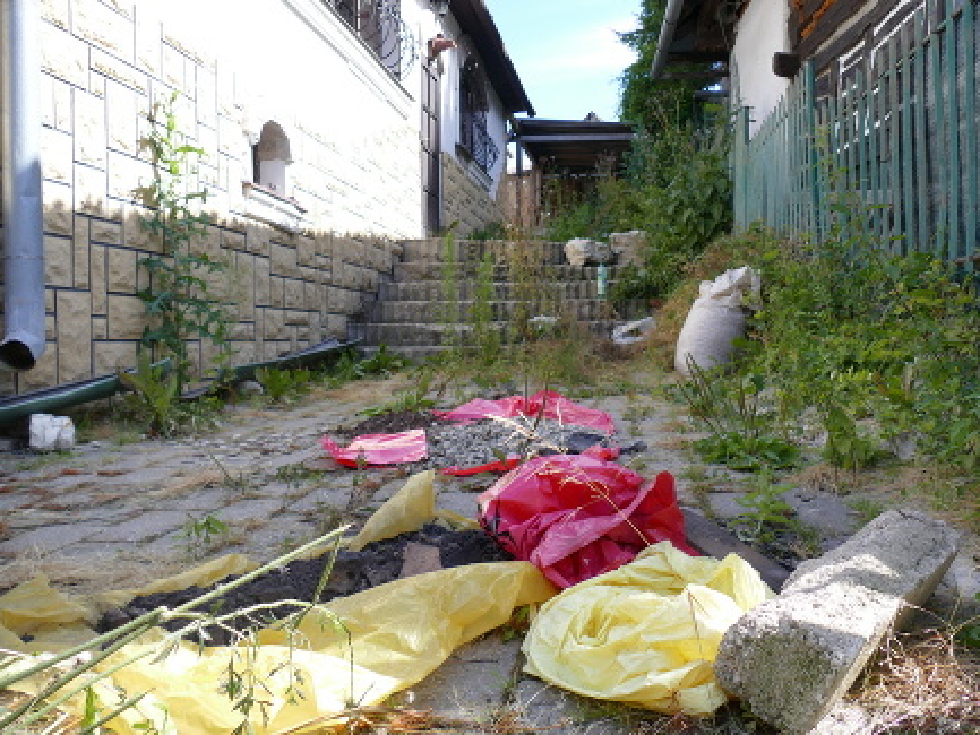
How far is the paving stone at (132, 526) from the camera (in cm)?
274.0
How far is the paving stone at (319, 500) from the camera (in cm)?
304.1
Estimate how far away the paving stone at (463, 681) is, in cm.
158.2
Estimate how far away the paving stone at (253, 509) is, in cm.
293.8
